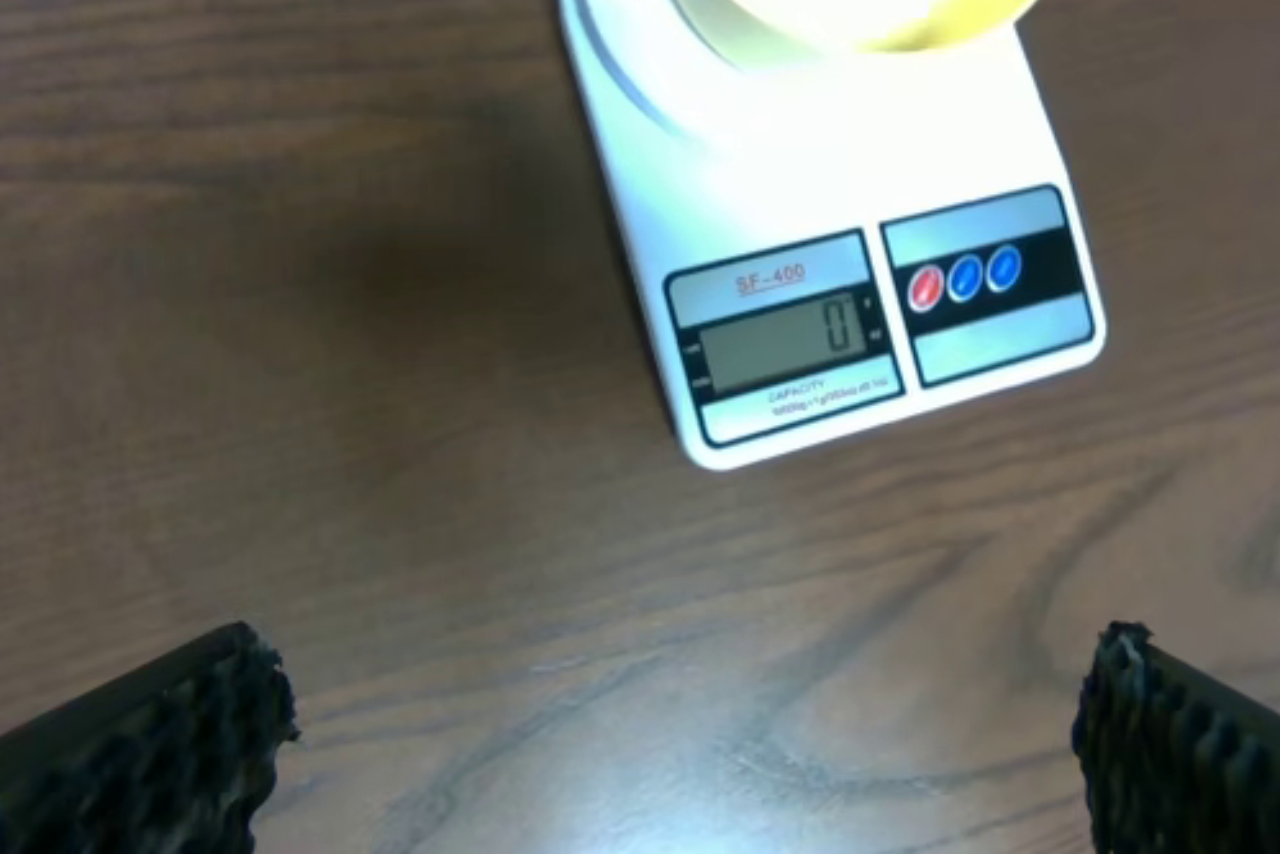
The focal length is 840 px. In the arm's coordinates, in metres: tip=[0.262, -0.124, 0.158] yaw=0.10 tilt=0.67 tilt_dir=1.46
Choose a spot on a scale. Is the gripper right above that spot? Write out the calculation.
Scale: at (840, 188)
Where the gripper would land: (595, 608)
Error right in the picture ≈ 0.071 m
Error up in the picture ≈ 0.132 m
Picture right, in the arm's axes = (cos(yaw), sin(yaw)) = (cos(0.10), sin(0.10)) = (0.995, 0.100)
Picture up, in the arm's axes = (-sin(yaw), cos(yaw)) = (-0.100, 0.995)
Move = error right * picture right + error up * picture up = 0.071 * (0.995, 0.100) + 0.132 * (-0.100, 0.995) = (0.057, 0.138) m
Target = tip + move = (0.262, -0.124) + (0.057, 0.138) = (0.319, 0.014) m
Distance to move = sqrt(0.057^2 + 0.138^2) = 0.149 m
Lined up (within 0.02 m)? 0.149 >= 0.02, so no
